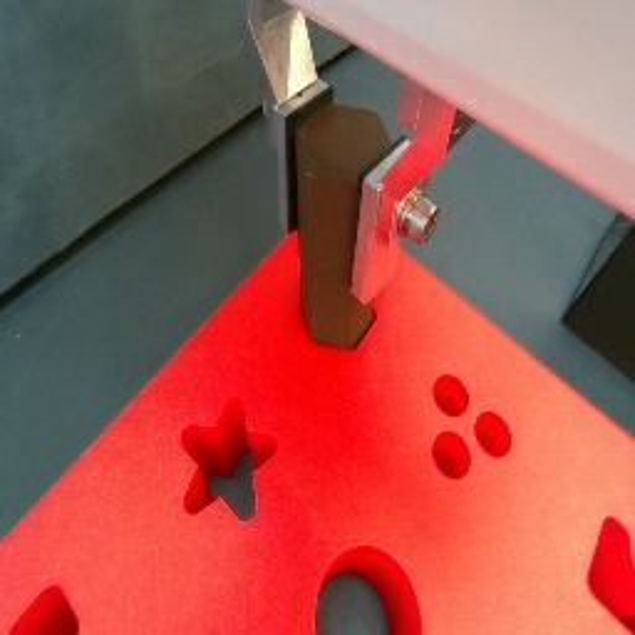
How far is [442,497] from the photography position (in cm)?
14.4

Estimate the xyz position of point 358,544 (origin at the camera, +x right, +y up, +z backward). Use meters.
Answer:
(0.017, -0.059, -0.137)

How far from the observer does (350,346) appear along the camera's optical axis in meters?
0.167

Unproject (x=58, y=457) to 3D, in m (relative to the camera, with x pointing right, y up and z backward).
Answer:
(-0.127, -0.052, -0.195)

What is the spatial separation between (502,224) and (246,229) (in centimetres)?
18.2

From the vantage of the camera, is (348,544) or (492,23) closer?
(492,23)

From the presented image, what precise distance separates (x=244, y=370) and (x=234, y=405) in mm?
12

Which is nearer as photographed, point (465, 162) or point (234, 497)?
point (234, 497)

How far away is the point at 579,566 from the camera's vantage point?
135mm

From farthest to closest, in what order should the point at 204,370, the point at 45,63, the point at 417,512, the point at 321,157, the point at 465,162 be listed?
the point at 465,162
the point at 45,63
the point at 204,370
the point at 417,512
the point at 321,157

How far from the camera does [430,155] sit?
0.337 ft

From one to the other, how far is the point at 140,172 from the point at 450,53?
24.6cm

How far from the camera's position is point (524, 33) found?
6.3 cm

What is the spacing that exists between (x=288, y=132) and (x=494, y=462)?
0.120 metres

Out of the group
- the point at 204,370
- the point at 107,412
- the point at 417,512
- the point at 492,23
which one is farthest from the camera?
the point at 107,412

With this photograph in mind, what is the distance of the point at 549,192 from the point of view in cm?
29.6

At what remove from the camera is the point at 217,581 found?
130 millimetres

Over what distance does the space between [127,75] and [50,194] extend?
0.077 meters

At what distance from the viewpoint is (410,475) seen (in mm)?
147

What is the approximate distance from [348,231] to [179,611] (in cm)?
10.9

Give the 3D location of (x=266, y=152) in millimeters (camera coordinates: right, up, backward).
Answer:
(-34, 97, -300)

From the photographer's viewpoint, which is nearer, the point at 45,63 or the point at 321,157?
the point at 321,157

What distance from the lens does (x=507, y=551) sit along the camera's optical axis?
5.35 inches
